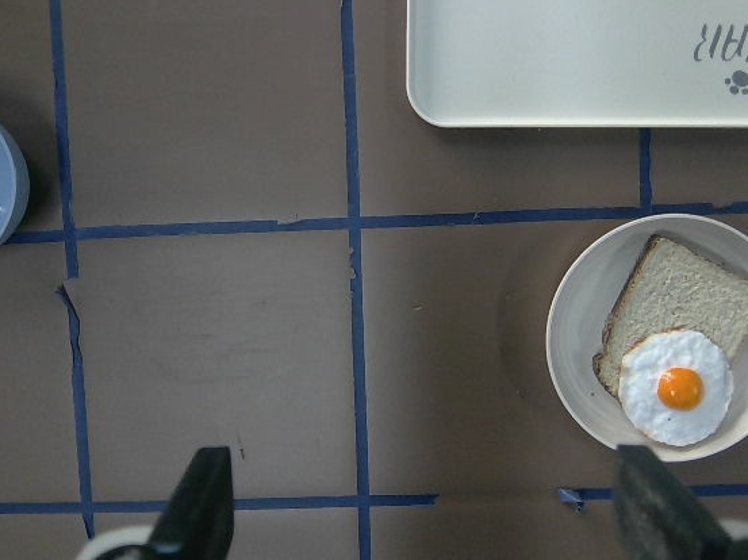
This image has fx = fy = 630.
Guess how far the plate near (586,295) is from the lens. -> Around 51.3 centimeters
Depth estimate for the fried egg, please. -> Around 48.7 centimeters
For a 5 centimeters opening, is the fried egg narrow enough? -> No
